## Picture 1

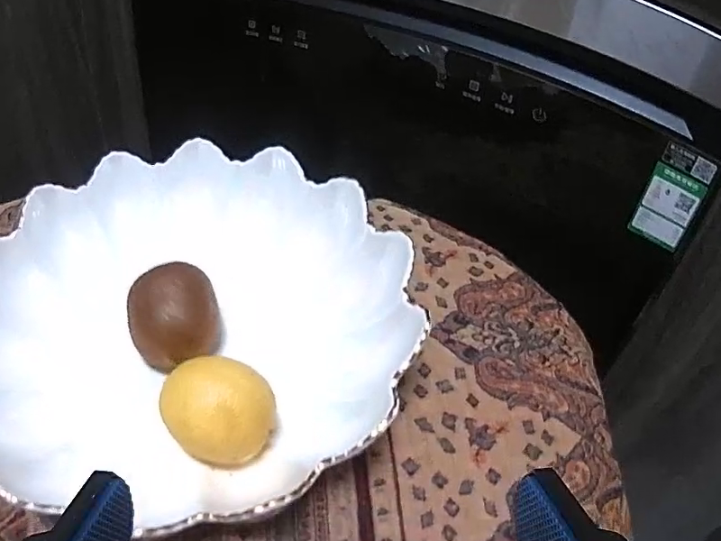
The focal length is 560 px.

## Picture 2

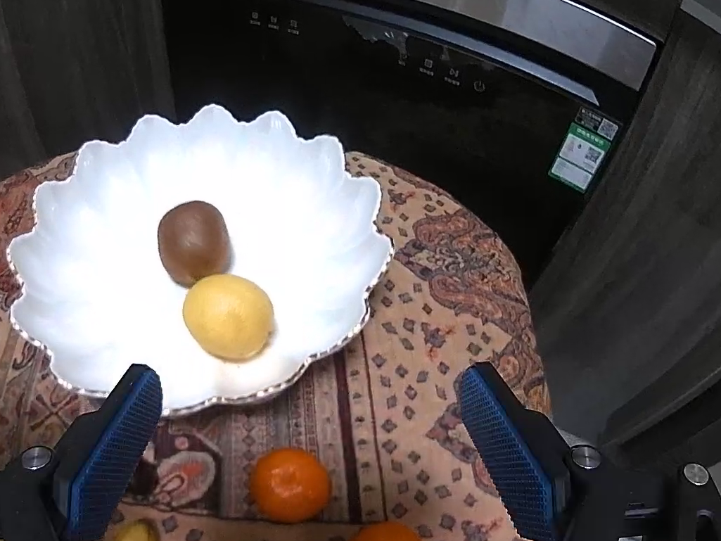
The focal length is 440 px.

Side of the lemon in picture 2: left.
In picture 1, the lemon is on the left.
